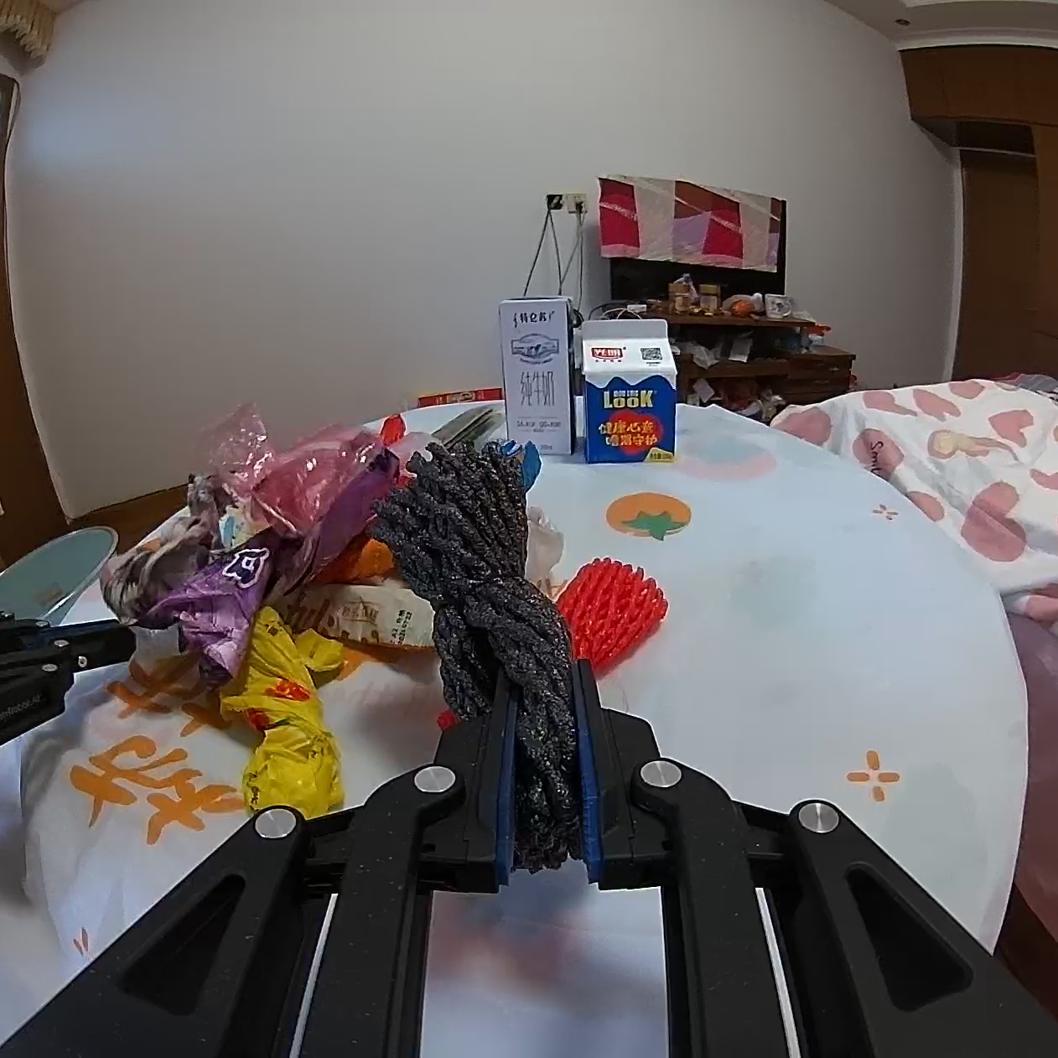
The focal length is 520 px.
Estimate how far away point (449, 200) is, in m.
1.717
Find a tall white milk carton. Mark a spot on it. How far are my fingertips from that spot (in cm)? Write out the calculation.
Where the fingertips would meet: at (540, 691), depth ≈ 12.9 cm
Tall white milk carton: at (532, 327), depth ≈ 38.2 cm
Ahead = object depth − fingertip depth = 38.2 − 12.9 = 25.3 cm
Right of the fingertips ≈ -0.4 cm
Down from the fingertips ≈ -21.1 cm
Distance = √(ahead² + right² + down²) = √(25.3² + (-0.4)² + (-21.1)²) = 32.9 cm
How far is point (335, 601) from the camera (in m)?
0.238
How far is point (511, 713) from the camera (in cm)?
9.6
